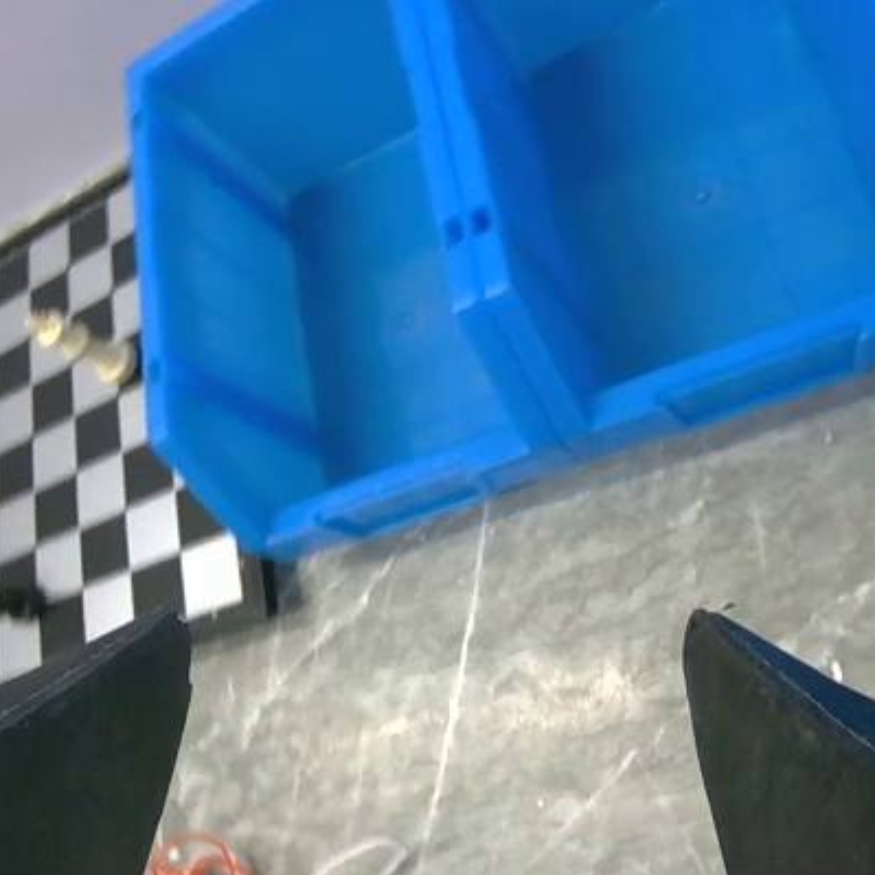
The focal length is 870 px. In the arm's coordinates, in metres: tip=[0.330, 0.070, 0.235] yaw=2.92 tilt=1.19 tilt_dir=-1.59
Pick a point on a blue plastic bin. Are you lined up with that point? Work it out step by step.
Blue plastic bin: pixel (720, 196)
Spot straight below the gripper: (714, 701)
Offset right in the picture ≈ 0.019 m
Offset up in the picture ≈ 0.219 m
Picture right, in the arm's axes = (cos(yaw), sin(yaw)) = (cos(2.92), sin(2.92)) = (-0.976, 0.220)
Picture up, in the arm's axes = (-sin(yaw), cos(yaw)) = (-0.220, -0.976)
Move = offset right × picture right + offset up × picture up = 0.019 × (-0.976, 0.220) + 0.219 × (-0.220, -0.976) = (-0.067, -0.210) m
Goal = tip + move = (0.330, 0.070) + (-0.067, -0.210) = (0.263, -0.140) m
Distance to move = √((-0.067)² + (-0.210)²) = 0.220 m
Lined up (within 0.02 m)? 0.220 ≥ 0.02, so no
